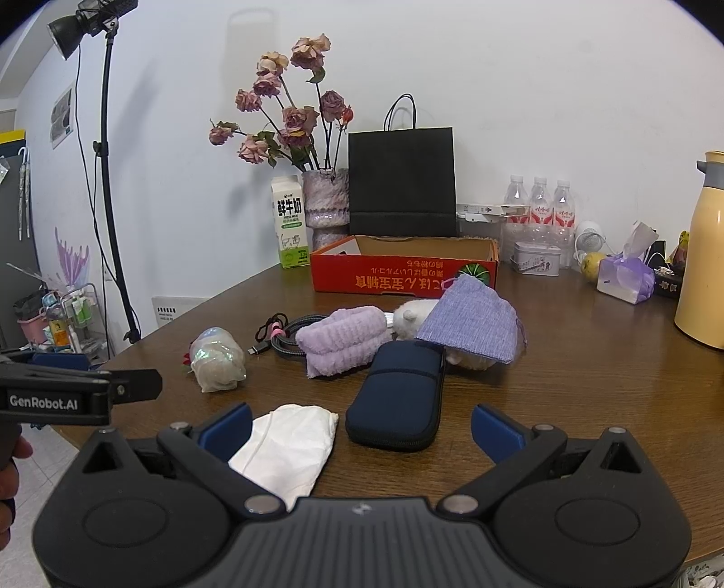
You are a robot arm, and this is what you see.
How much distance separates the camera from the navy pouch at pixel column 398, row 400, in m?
Around 0.258 meters.
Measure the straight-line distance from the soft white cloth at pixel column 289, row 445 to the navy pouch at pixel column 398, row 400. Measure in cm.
About 9.1 centimeters apart.
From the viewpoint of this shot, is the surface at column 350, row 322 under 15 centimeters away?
no
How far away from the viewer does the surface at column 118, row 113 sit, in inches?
37.4 inches, roughly.
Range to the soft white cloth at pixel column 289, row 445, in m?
I'd say 0.236 meters.
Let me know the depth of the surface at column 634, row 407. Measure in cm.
The camera is 24.6 centimeters from the surface at column 634, row 407.
